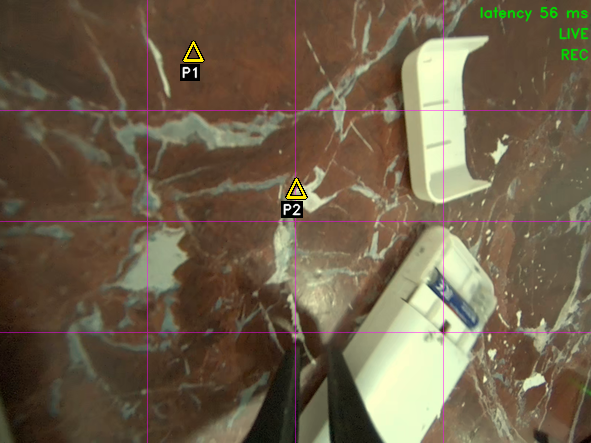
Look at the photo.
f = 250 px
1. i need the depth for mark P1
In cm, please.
Approximately 7.3 cm.
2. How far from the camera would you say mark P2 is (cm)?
That's 8.8 cm.
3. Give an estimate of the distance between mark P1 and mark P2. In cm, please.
I'd say 4.8 cm.
